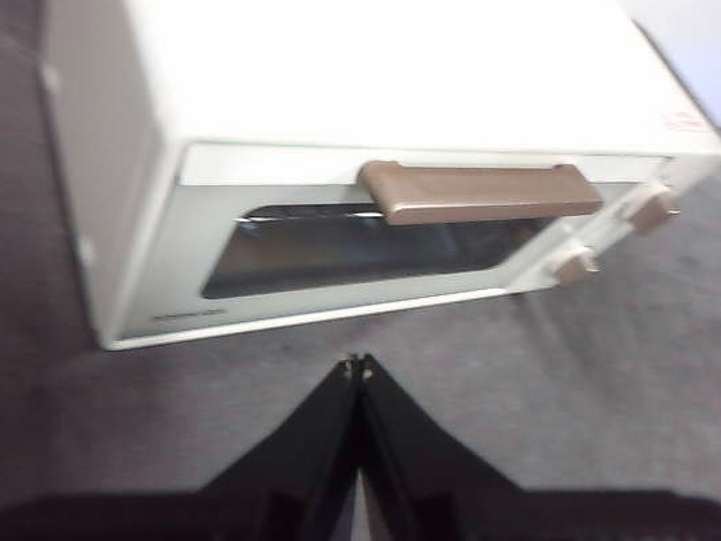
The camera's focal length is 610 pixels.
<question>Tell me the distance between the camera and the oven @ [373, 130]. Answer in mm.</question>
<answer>It's roughly 240 mm from the lens.</answer>
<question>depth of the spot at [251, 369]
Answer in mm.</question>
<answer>It's about 390 mm away.</answer>
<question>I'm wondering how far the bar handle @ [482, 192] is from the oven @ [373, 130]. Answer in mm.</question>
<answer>I'd say 60 mm.</answer>
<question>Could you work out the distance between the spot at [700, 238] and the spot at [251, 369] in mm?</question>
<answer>They're about 596 mm apart.</answer>
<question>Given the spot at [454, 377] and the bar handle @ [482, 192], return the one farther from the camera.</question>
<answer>Looks like the spot at [454, 377].</answer>
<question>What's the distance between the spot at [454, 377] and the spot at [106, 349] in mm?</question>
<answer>Approximately 243 mm.</answer>
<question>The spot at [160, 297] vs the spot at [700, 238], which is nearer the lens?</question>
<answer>That's the spot at [160, 297].</answer>
